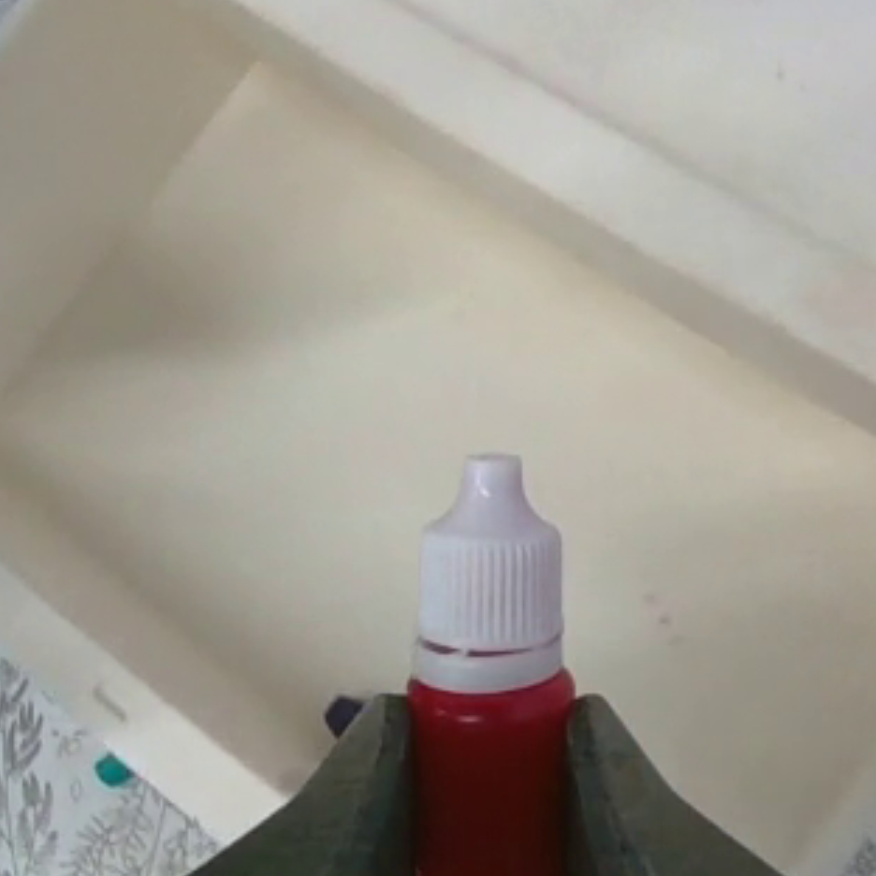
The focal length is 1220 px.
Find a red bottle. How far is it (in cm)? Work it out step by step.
Pixel: (489, 680)
Opposite edges: (414, 713), (565, 713)
Size in pixels = 565 - 414 = 151 px
Actual size ≈ 1.6 cm
Distance = focal length · actual size / size in pixels = 1220 · 1.6 / 151 = 12.9 cm
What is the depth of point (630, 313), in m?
0.29
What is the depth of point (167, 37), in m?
0.30
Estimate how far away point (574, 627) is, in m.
0.27
